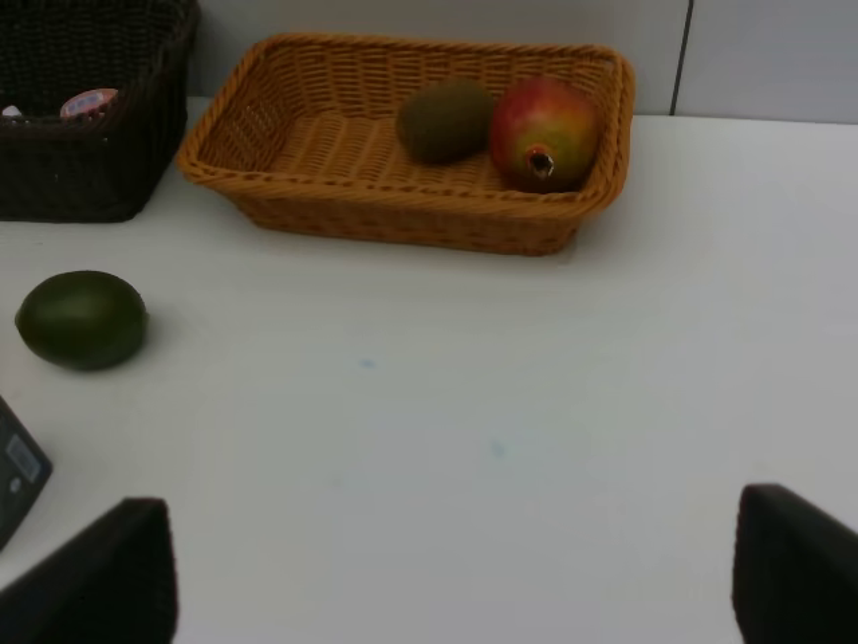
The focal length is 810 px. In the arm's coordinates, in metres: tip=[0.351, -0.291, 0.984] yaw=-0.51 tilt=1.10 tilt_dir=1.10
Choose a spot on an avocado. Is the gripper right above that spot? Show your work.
Avocado: pixel (81, 321)
Going straight down, the gripper lands: below the image
Error right in the image ≈ -0.229 m
Error up in the image ≈ 0.265 m
Image right, in the arm's axes = (cos(yaw), sin(yaw)) = (cos(-0.51), sin(-0.51)) = (0.873, -0.488)
Image up, in the arm's axes = (-sin(yaw), cos(yaw)) = (0.488, 0.873)
Move = error right · image right + error up · image up = -0.229 · (0.873, -0.488) + 0.265 · (0.488, 0.873) = (-0.071, 0.343) m
Target = tip + move = (0.351, -0.291) + (-0.071, 0.343) = (0.280, 0.052) m
Distance to move = √((-0.071)² + 0.343²) = 0.350 m
Lined up (within 0.02 m)? 0.350 ≥ 0.02, so no
